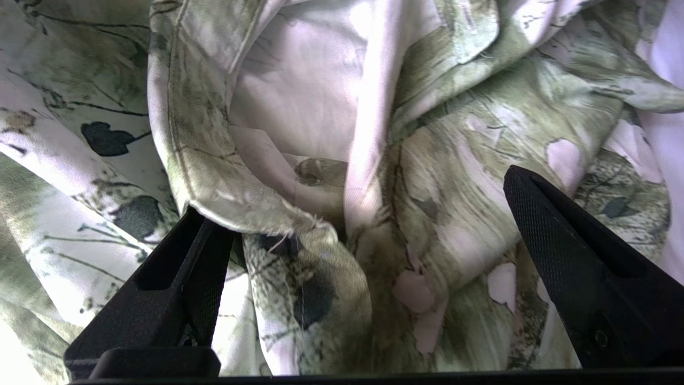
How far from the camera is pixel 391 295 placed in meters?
0.147

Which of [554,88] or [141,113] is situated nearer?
[141,113]

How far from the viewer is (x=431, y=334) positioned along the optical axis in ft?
0.537

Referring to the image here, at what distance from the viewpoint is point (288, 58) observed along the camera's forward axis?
0.591ft

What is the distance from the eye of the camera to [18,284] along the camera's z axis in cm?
13.4

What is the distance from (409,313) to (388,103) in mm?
94

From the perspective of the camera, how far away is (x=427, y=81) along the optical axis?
7.65 inches

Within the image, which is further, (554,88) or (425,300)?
(554,88)

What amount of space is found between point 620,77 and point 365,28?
160 millimetres

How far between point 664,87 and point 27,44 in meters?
0.318

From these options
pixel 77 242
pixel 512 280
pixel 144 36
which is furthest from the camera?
pixel 512 280

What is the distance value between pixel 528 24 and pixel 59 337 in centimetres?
26.4

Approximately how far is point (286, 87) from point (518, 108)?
5.31 inches

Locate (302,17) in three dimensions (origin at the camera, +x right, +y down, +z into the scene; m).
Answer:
(-0.020, -0.092, 0.176)

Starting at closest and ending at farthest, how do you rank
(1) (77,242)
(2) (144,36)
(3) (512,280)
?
(1) (77,242) → (2) (144,36) → (3) (512,280)

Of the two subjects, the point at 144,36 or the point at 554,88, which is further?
the point at 554,88

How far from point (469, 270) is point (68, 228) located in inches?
6.68

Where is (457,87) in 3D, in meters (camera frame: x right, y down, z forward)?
(0.064, -0.060, 0.190)

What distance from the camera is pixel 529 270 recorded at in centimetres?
22.1

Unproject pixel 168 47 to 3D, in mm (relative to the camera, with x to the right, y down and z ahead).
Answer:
(-71, -61, 141)

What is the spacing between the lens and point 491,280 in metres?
0.190

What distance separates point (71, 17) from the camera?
14.0cm

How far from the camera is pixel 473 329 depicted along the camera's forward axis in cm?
17.7
